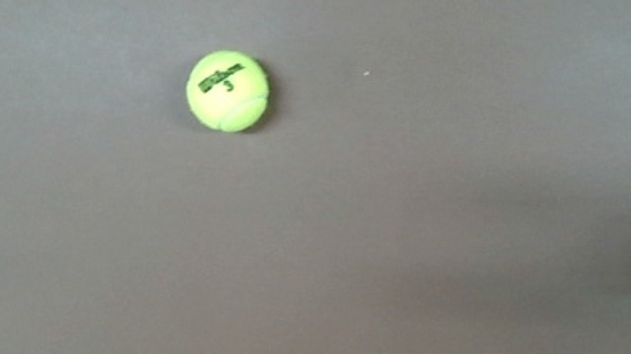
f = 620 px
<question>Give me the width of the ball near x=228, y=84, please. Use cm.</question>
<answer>6.7 cm</answer>
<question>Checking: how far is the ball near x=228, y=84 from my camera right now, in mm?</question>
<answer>505 mm</answer>
